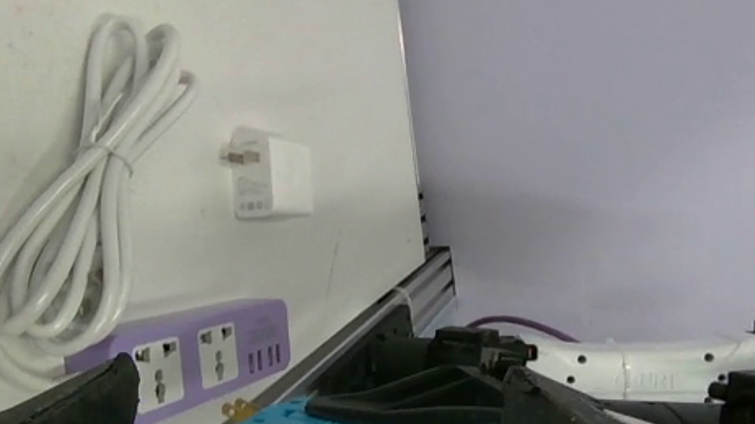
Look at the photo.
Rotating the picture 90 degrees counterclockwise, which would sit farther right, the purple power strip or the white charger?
the purple power strip
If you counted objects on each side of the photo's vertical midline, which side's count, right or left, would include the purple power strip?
left
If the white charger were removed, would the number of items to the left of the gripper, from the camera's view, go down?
yes
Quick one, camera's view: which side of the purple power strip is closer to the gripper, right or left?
right
